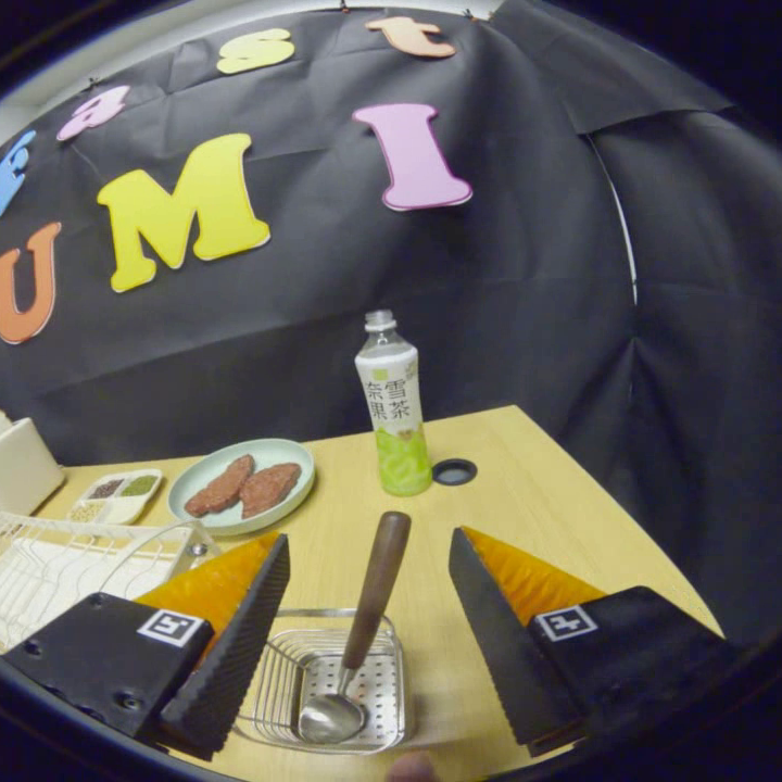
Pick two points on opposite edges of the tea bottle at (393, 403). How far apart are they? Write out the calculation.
Real size ≈ 5.3 cm
Edges: (367, 407), (420, 400)
Size in pixels = √((420 - 367)² + (407 - 400)²) = 53 px
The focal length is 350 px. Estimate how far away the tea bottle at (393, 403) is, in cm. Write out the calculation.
Distance = focal length · real size / size in pixels = 350 · 5.3 / 53 = 35.0 cm
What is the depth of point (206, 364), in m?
0.591
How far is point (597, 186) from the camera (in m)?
0.497
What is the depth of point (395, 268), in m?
0.572
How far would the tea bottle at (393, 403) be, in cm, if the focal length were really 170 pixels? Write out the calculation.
Distance = focal length · real size / size in pixels = 170 · 5.3 / 53 = 17.0 cm
